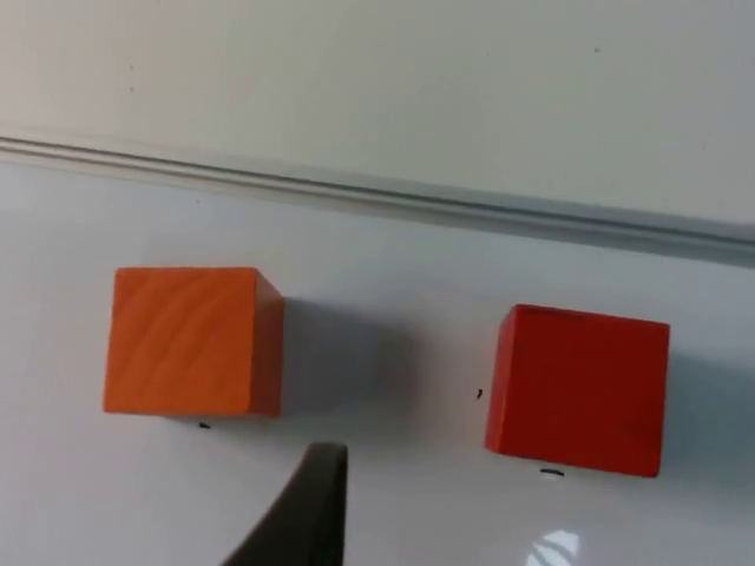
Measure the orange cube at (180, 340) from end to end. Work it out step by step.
Physical size ≈ 6.5 cm
Edges: (108, 339), (282, 342)
Size in pixels = √((282 − 108)² + (342 − 339)²) = 174 px
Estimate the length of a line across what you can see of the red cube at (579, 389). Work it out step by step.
Physical size ≈ 5.0 cm
Edges: (569, 465), (591, 312)
Size in pixels = √((591 − 569)² + (465 − 312)²) = 155 px
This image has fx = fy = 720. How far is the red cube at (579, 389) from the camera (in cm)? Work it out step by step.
Depth = focal length × physical size ÷ size in pixels = 720 × 5.0 ÷ 155 = 23.2 cm
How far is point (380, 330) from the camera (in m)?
0.293
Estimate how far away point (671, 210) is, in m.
0.297
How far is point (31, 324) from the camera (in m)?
0.307
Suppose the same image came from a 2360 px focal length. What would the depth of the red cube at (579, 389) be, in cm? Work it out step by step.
Depth = focal length × physical size ÷ size in pixels = 2360 × 5.0 ÷ 155 = 76.1 cm
